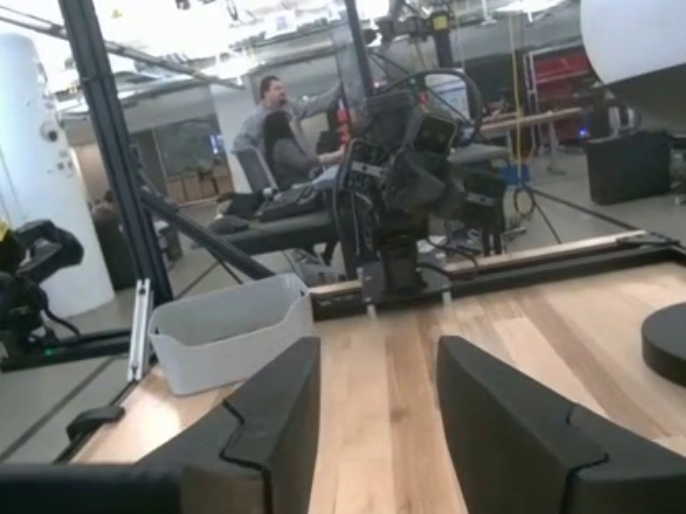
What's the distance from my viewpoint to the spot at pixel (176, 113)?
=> approximately 4.71 m
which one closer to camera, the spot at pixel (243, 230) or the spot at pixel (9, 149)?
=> the spot at pixel (243, 230)
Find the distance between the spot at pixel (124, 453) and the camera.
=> approximately 0.51 m
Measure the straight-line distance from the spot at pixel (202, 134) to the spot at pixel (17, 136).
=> approximately 1.57 m
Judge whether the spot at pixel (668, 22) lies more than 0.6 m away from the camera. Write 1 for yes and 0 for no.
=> 0
